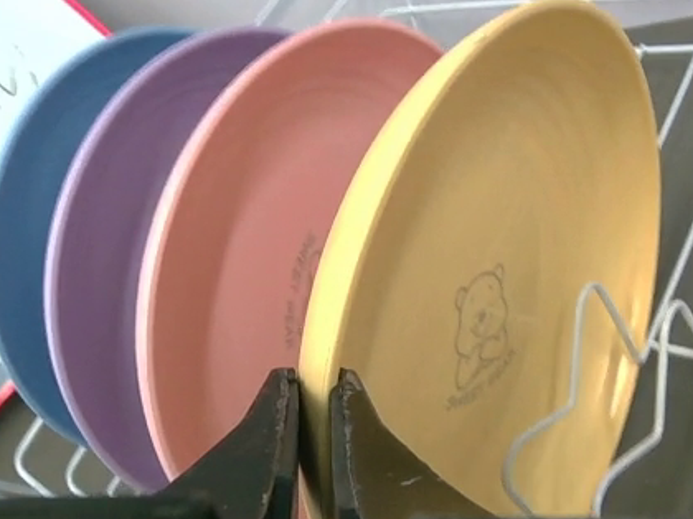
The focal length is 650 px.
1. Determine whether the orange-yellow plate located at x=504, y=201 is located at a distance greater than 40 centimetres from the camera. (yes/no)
no
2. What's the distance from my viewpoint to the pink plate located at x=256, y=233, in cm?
about 19.3 centimetres
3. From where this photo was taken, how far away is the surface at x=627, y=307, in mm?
about 255 millimetres
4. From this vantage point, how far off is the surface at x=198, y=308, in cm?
about 17.7 centimetres
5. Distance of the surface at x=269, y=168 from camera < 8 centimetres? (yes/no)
no
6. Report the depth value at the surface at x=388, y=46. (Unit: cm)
about 21.2 centimetres
